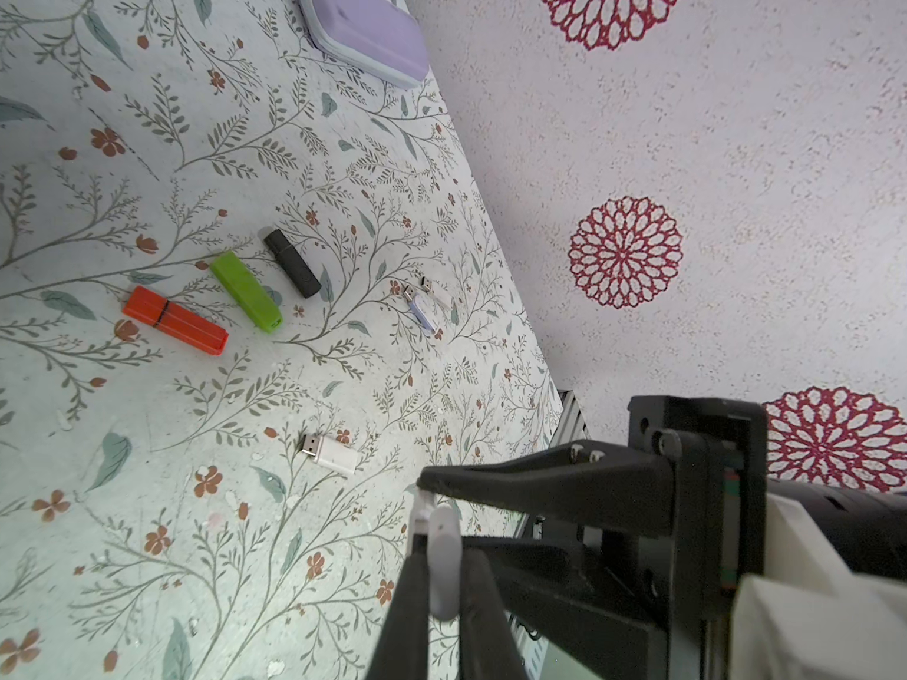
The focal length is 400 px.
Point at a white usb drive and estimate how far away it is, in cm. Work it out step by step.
Position in the image: (334, 455)
Endpoints: (304, 441), (356, 465)
Size in pixels = √((356 - 304)² + (465 - 441)²) = 57 px
Real size ≈ 4.6 cm
Distance from the camera = focal length · real size / size in pixels = 400 · 4.6 / 57 = 32.3 cm
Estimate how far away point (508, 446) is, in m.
0.531
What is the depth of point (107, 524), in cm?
19.6
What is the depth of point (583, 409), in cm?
80.8
